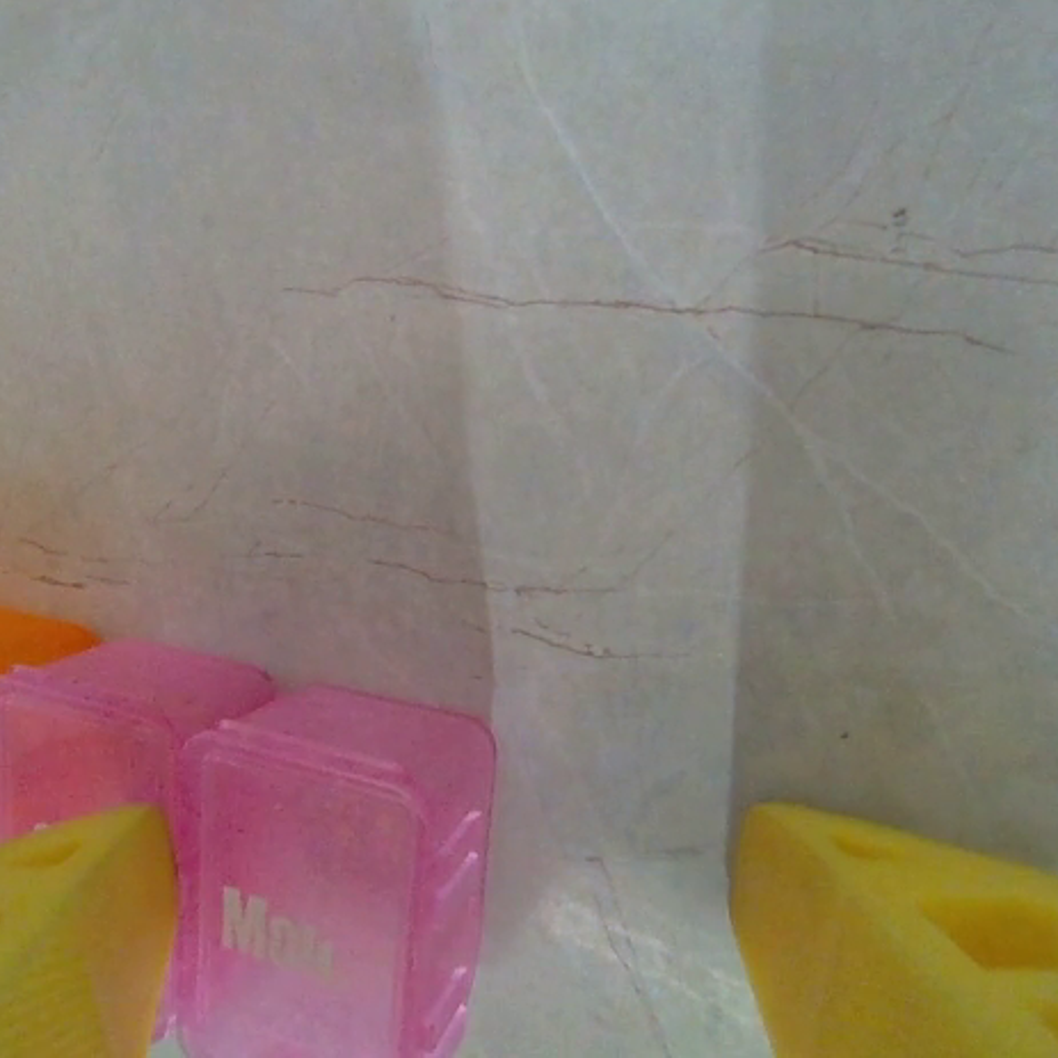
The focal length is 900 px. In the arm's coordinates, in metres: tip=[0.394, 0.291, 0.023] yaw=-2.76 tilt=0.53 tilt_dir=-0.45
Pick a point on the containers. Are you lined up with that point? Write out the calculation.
Containers: at (174, 796)
Going straight down, the gripper lands at: (451, 851)
Gap right in the picture ≈ -0.025 m
Gap up in the picture ≈ 0.008 m
Picture right, in the arm's axes = (cos(yaw), sin(yaw)) = (cos(-2.76), sin(-2.76)) = (-0.928, -0.372)
Picture up, in the arm's axes = (-sin(yaw), cos(yaw)) = (0.372, -0.928)
Move = gap right * picture right + gap up * picture up = -0.025 * (-0.928, -0.372) + 0.008 * (0.372, -0.928) = (0.026, 0.002) m
New position = tip + move = (0.394, 0.291) + (0.026, 0.002) = (0.420, 0.293) m
Length of the move = sqrt(0.026^2 + 0.002^2) = 0.026 m
Lined up (within 0.02 m)? 0.026 >= 0.02, so no
